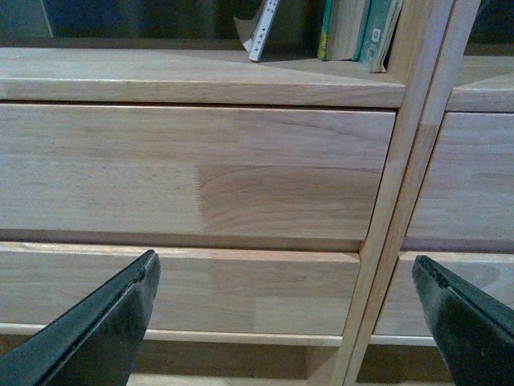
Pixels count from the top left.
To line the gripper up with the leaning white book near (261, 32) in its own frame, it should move 0.1 inches left and 2.1 inches up.
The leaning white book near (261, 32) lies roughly 11.3 inches from the fingertips.
